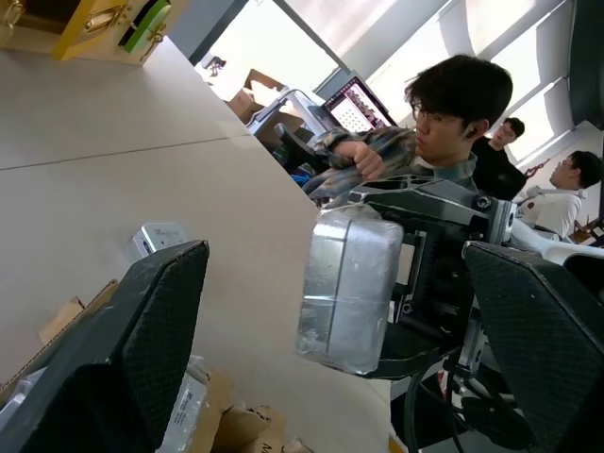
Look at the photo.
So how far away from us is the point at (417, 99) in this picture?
~88.2cm
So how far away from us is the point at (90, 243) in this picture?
~26.9cm
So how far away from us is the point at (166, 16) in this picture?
~44.1cm
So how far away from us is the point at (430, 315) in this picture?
~16.2cm
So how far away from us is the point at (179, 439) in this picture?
~15.8cm
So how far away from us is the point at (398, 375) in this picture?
~13.6cm
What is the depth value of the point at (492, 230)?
~15.8cm
